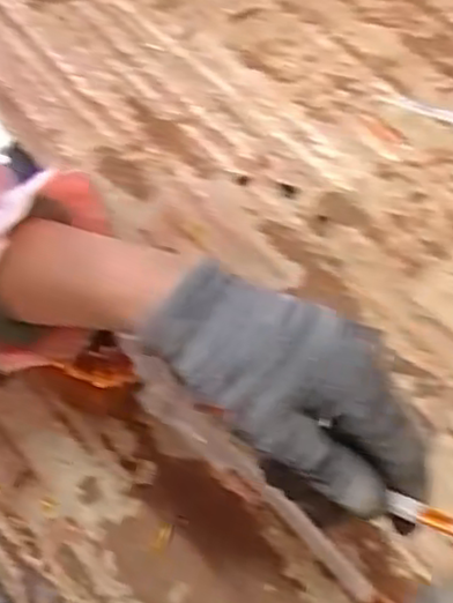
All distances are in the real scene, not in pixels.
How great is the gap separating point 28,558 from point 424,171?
351 millimetres

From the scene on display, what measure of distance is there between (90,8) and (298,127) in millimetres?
192

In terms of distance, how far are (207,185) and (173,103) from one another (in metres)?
0.08

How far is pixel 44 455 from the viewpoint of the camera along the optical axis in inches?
16.02

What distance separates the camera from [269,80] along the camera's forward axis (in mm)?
577

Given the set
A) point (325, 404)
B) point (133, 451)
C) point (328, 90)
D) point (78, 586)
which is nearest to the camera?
point (325, 404)

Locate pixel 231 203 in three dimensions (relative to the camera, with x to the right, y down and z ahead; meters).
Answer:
(0.003, -0.063, 0.512)

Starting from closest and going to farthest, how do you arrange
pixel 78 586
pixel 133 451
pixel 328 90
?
pixel 78 586
pixel 133 451
pixel 328 90

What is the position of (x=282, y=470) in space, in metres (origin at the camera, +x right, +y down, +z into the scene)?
(0.024, 0.074, 0.349)

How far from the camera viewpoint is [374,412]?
0.31 metres

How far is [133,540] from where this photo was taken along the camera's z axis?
0.39m

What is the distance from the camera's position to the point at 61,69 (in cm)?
56.4

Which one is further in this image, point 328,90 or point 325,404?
point 328,90

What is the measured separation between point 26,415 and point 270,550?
145 mm

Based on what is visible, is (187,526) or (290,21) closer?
(187,526)

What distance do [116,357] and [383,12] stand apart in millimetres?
391

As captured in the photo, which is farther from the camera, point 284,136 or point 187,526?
point 284,136

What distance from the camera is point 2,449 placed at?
0.41 m

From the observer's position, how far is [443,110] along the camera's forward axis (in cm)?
57.7

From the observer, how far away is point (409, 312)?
483 mm

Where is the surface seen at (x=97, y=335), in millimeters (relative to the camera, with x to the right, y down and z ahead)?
(-64, 17, 389)

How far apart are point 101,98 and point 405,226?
22.6 cm

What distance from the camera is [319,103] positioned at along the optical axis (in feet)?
1.86
